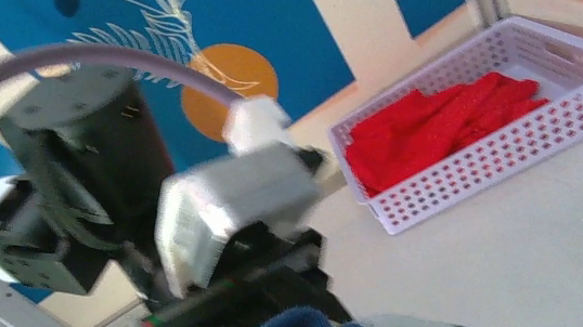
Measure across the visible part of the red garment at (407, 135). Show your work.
Actual span: about 28.3 cm
Edge pixels: (351, 166), (511, 79)
Span in pixels = sqrt((511 - 351)^2 + (166 - 79)^2) = 182 px
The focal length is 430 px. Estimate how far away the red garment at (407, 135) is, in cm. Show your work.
Distance from the camera = focal length * actual span / span in pixels = 430 * 28.3 / 182 = 66.9 cm
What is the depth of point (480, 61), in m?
0.69
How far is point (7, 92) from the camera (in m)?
0.65
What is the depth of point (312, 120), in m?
0.75
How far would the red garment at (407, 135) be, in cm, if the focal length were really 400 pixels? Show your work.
Distance from the camera = focal length * actual span / span in pixels = 400 * 28.3 / 182 = 62.2 cm
